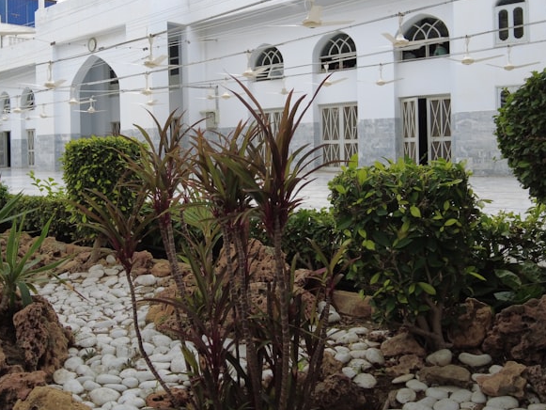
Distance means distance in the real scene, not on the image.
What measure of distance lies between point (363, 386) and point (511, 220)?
1835 millimetres

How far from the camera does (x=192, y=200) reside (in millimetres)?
2225

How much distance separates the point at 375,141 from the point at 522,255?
12779 millimetres

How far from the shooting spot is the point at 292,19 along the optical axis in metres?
17.7

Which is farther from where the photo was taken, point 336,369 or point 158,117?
point 158,117

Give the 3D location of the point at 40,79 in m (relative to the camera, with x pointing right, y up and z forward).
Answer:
(-9.97, 5.38, 23.11)

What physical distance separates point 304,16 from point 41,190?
12.6 meters

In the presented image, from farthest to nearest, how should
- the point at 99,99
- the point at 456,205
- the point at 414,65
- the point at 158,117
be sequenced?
the point at 99,99 → the point at 158,117 → the point at 414,65 → the point at 456,205

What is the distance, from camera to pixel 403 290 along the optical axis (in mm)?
2922

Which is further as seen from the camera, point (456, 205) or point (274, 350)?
point (456, 205)

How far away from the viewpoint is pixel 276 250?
166cm

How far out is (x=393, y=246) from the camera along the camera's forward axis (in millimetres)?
2857

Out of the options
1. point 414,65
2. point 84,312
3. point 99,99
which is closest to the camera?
point 84,312

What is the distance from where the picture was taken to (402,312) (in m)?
3.10

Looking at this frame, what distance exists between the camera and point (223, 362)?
1.95 meters

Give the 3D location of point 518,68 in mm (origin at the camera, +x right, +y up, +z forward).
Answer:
(5558, 3130, 12844)

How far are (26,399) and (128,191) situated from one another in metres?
3.26

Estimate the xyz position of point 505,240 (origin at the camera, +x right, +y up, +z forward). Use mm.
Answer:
(1486, -216, 3734)

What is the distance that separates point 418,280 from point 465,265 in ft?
1.15

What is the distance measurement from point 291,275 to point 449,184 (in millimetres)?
1213

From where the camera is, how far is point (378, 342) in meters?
3.29

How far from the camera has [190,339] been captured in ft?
6.52

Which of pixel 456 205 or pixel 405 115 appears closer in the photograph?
pixel 456 205
